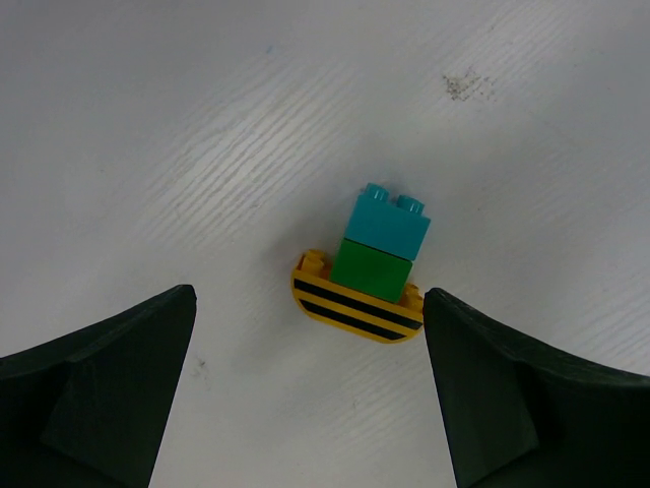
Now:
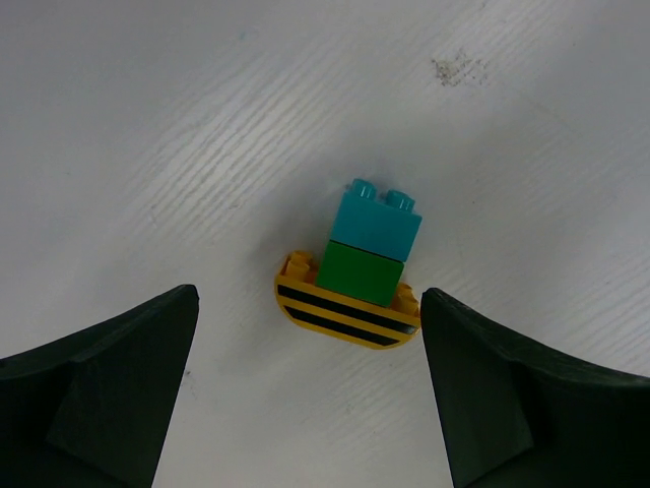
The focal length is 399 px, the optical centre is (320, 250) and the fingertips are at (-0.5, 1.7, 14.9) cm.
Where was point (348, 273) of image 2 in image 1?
[360, 269]
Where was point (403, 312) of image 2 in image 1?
[411, 309]
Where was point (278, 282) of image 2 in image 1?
[295, 276]
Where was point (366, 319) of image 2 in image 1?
[376, 314]
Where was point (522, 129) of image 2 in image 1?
[526, 142]
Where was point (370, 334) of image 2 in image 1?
[379, 329]
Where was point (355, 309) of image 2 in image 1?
[366, 304]
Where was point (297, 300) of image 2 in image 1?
[312, 294]
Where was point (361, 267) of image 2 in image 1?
[372, 265]
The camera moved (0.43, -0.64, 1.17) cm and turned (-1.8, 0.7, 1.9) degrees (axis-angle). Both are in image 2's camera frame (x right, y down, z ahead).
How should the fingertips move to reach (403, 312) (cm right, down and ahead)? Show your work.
In image 1: (411, 309)
Lens distortion: small
Without the rotation = (411, 309) rotated by (1.8, -0.7, -1.9) degrees = (407, 293)
Parallax in y = 293 - 312 = -19 px
Pixels from centre = 293 - 250 = 43 px
Depth = (focal length * move down - pixels from centre * move ahead) / parallax = (399 * (-0.64) - 43 * 1.17) / (-19) = (-255.36 - 50.31) / (-19) = -305.67 / (-19) = 16.1 cm
Right of the camera = (x - centre x) * depth / focal length = (403 - 320) * 16.1 / 399 = 3.3 cm
Down from the camera = (y - centre y) * depth / focal length = (312 - 250) * 16.1 / 399 = 2.5 cm
Offset = (right, down, depth) - fingertips = (3.3, 2.5, 16.1) - (-0.5, 1.7, 14.9) = (3.8, 0.8, 1.2) cm
Is that point where the fingertips would close? maybe
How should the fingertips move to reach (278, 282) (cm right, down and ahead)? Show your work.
In image 1: (295, 276)
Lens distortion: small
Without the rotation = (295, 276) rotated by (1.8, -0.7, -1.9) degrees = (291, 264)
Parallax in y = 264 - 282 = -18 px
Pixels from centre = 264 - 250 = 14 px
Depth = (focal length * move down - pixels from centre * move ahead) / parallax = (399 * (-0.64) - 14 * 1.17) / (-18) = (-255.36 - 16.38) / (-18) = -271.74 / (-18) = 15.1 cm
Right of the camera = (x - centre x) * depth / focal length = (278 - 320) * 15.1 / 399 = -1.6 cm
Down from the camera = (y - centre y) * depth / focal length = (282 - 250) * 15.1 / 399 = 1.2 cm
Offset = (right, down, depth) - fingertips = (-1.6, 1.2, 15.1) - (-0.5, 1.7, 14.9) = (-1.1, -0.5, 0.2) cm
Is that point where the fingertips would close? yes
